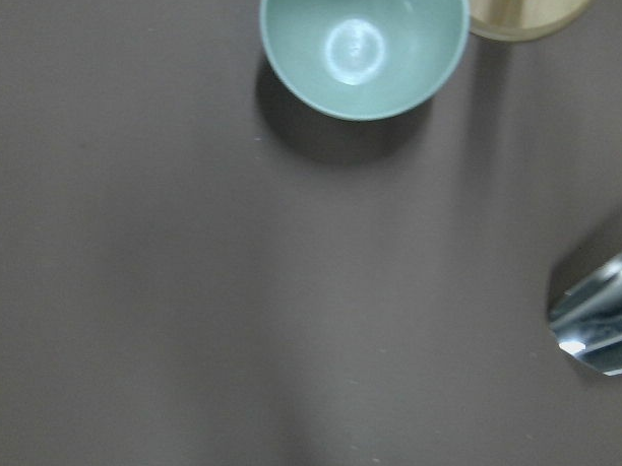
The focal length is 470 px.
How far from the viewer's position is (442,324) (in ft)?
1.174

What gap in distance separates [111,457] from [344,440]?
17.6 centimetres

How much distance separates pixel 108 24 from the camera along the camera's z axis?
35.7 cm

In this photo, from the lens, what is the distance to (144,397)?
0.355 meters

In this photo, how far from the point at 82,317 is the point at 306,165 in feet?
0.670

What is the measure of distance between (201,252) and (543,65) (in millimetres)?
299

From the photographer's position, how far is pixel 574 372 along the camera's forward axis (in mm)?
358

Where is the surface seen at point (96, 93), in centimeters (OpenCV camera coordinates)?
(-16.3, -10.6, 35.7)

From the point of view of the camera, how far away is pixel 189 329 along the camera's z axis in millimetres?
356

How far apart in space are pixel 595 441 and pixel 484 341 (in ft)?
0.376

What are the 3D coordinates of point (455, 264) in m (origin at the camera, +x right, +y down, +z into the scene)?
(0.110, 0.024, 0.358)

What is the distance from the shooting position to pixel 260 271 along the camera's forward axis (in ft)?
1.170

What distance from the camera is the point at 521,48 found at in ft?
1.184

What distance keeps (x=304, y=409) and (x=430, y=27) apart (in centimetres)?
29.3

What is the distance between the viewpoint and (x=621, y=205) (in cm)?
36.0

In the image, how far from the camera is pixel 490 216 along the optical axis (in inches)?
14.13

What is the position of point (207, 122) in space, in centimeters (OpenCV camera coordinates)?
(-7.8, -8.4, 35.7)

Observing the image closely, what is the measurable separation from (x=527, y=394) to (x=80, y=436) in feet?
1.116
